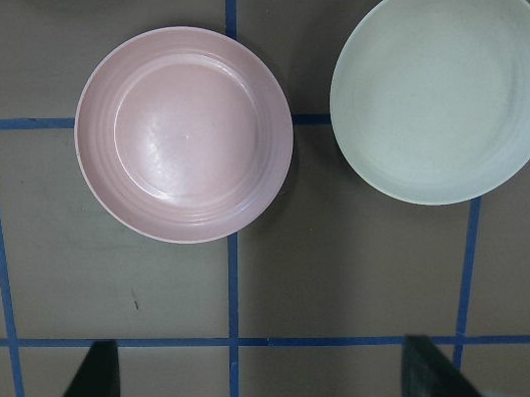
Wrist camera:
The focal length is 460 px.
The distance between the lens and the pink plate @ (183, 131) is 45 cm.
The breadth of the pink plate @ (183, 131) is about 20 cm.
